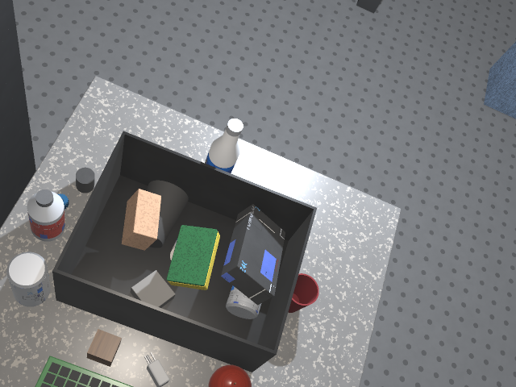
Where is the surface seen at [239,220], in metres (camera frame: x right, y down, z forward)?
(-0.037, 0.053, 1.202)

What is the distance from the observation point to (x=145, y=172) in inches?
49.22

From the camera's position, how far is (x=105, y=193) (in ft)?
3.910

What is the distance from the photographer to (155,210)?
3.717ft

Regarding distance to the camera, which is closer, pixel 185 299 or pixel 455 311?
pixel 185 299

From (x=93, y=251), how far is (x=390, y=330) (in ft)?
4.088

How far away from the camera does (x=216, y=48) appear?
8.051 feet

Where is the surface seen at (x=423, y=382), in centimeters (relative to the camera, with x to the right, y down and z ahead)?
(55.9, 63.8, 204.9)

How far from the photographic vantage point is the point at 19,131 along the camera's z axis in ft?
5.414

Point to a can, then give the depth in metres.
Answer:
(29, 279), 1.034 metres

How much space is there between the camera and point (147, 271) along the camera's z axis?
47.88 inches

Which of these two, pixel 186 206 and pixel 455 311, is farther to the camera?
pixel 455 311

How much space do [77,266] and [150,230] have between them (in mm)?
189

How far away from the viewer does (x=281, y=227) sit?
1284mm

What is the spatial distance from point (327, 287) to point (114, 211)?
18.83 inches

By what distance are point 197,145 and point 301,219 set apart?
315 millimetres

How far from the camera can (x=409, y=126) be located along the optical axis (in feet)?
8.303

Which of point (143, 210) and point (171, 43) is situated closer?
point (143, 210)
